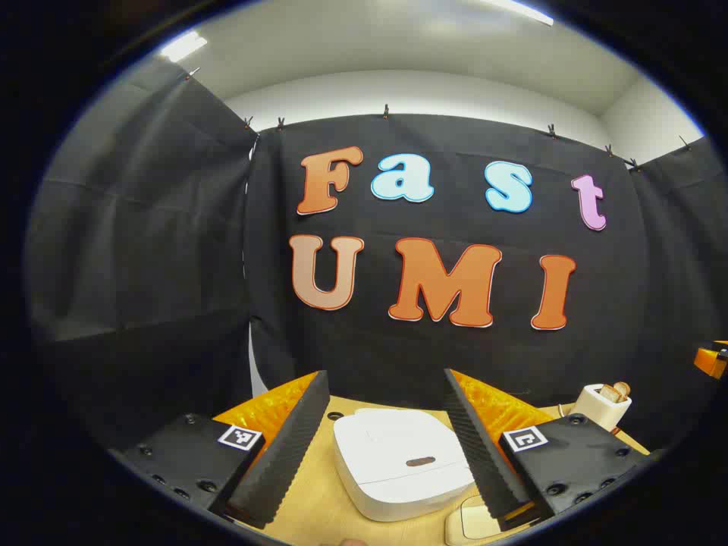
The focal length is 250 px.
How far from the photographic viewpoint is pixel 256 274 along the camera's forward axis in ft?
3.239

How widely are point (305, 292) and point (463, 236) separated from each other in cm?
62.3

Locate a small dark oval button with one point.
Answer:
[421,461]

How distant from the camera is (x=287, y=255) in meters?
0.957

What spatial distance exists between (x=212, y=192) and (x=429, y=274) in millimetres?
896

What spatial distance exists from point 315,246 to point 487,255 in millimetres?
614

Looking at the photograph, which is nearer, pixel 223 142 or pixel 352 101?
pixel 223 142

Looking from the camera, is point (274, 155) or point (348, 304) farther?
point (274, 155)

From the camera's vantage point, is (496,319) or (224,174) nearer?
(496,319)

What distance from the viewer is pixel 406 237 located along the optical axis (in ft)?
2.623

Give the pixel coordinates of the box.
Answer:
[603,406]

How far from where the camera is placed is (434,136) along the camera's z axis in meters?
0.782

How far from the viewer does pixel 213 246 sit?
80.2 cm

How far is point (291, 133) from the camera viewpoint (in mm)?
961

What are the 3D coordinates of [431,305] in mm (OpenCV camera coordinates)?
(219, 120, 765)

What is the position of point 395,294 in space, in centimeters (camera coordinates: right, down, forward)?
(10.5, 8.3, 80.4)

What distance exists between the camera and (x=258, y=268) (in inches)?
38.86

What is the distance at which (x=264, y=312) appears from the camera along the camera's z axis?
994mm

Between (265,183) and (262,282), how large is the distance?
0.514 m
